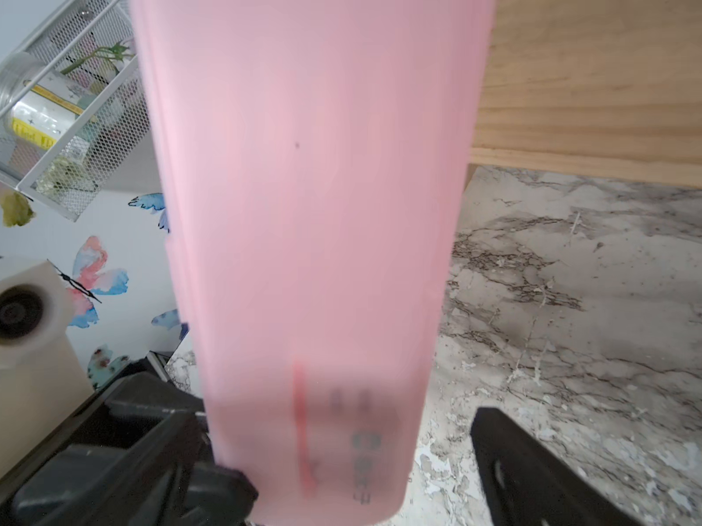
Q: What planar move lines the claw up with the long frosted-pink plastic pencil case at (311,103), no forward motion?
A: The move is 0.4 centimetres to the left and 8.8 centimetres up.
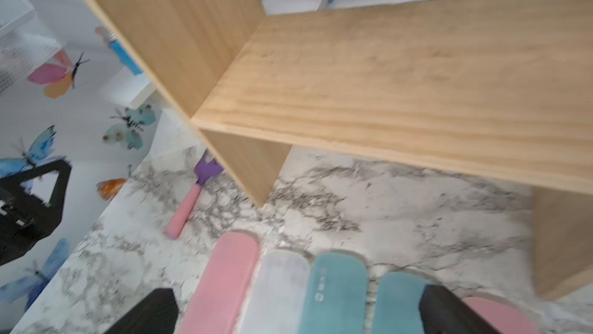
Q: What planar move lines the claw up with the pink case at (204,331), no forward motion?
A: The move is 12.6 centimetres to the left and 29.2 centimetres down.
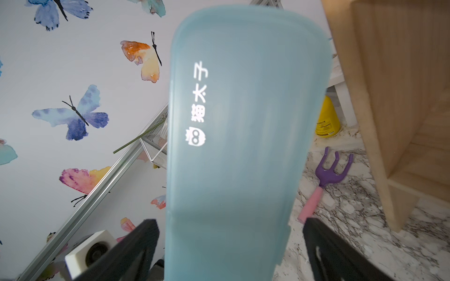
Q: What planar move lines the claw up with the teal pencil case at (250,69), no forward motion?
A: The move is 1.0 centimetres to the right and 8.3 centimetres up.
